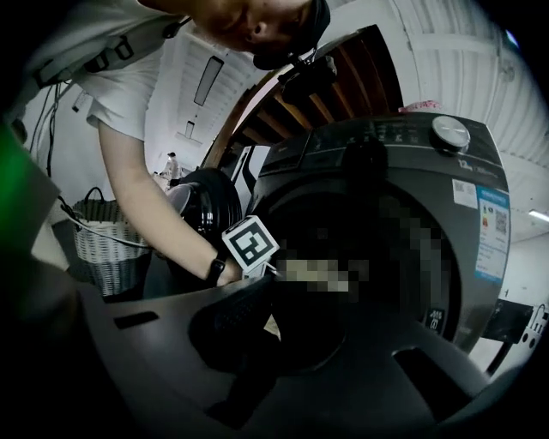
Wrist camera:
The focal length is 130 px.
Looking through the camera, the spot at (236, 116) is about 1.5 m away.
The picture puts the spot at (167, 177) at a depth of 3.1 m.
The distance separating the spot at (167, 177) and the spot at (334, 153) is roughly 4.4 m.
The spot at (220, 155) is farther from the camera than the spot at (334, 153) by 1.3 m.
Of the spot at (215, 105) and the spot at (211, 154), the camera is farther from the spot at (215, 105).
